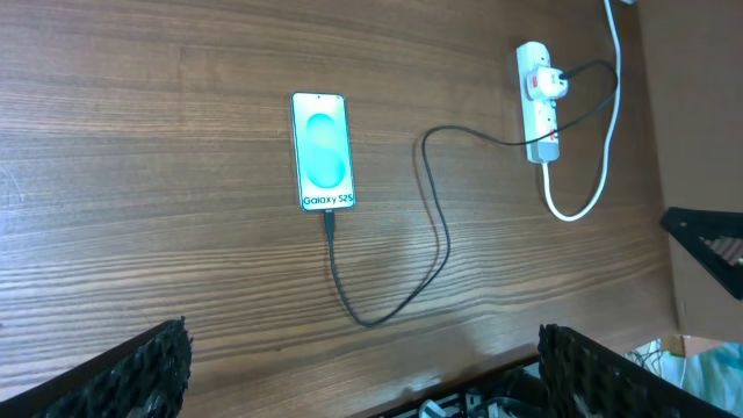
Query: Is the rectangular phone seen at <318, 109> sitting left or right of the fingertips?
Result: left
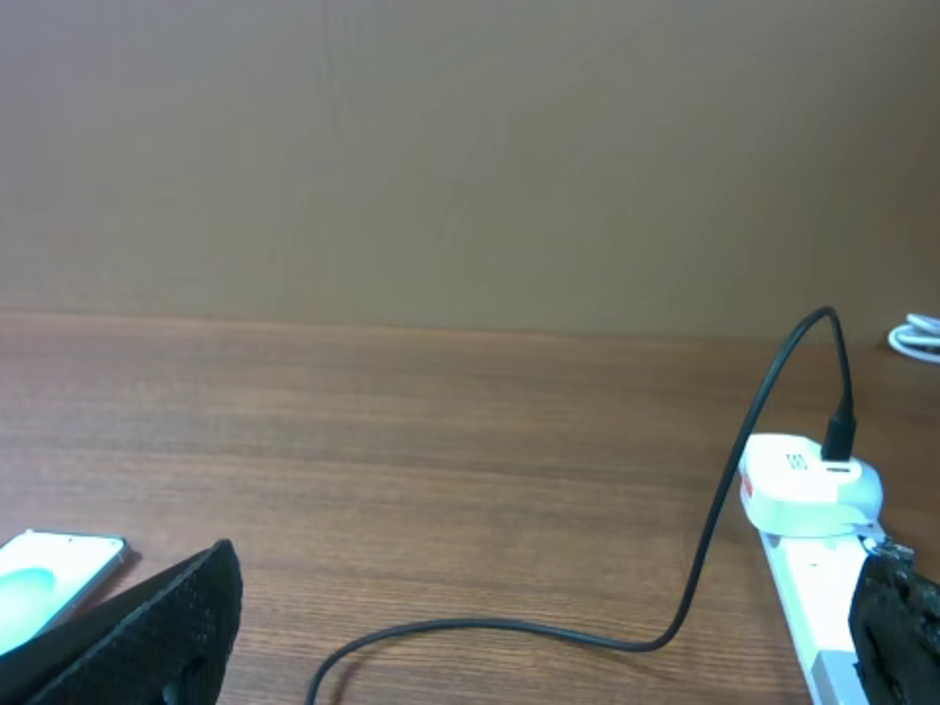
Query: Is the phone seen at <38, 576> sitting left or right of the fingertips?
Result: left
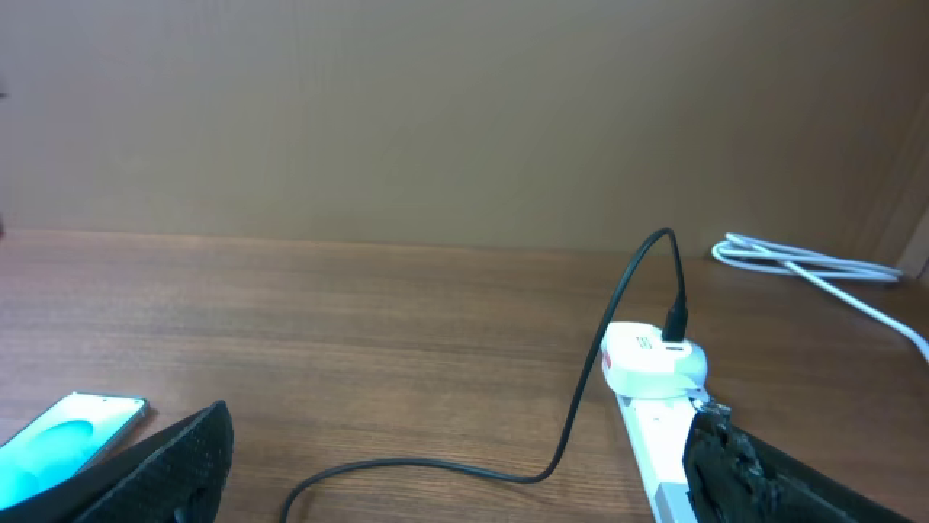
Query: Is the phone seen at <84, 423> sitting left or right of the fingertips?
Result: left
